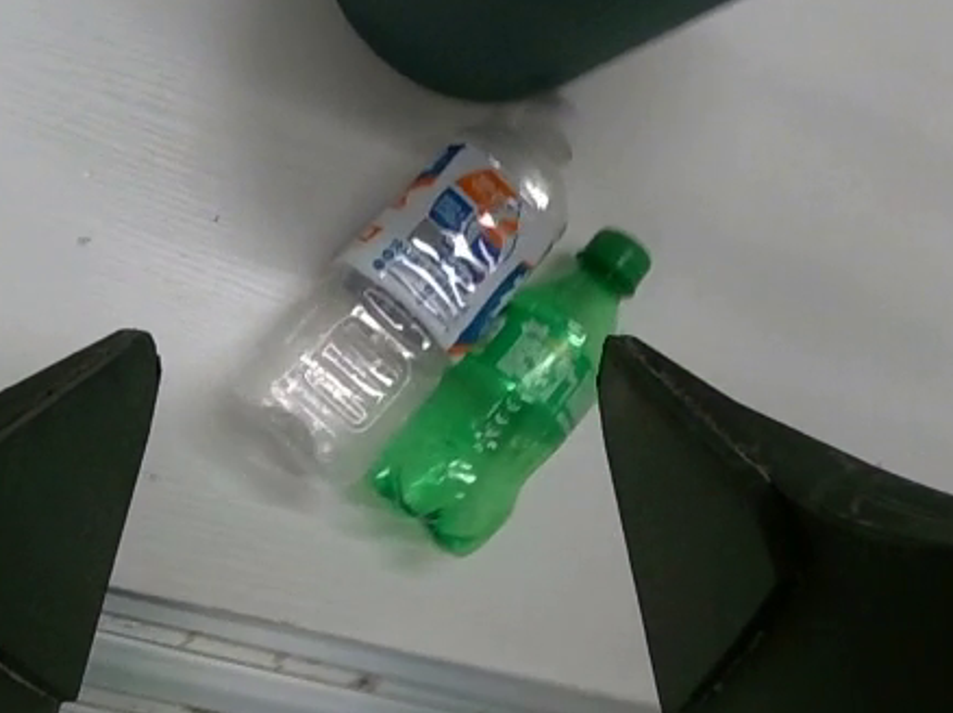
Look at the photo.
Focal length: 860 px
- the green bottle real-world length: 15.6 cm
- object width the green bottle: 5.1 cm
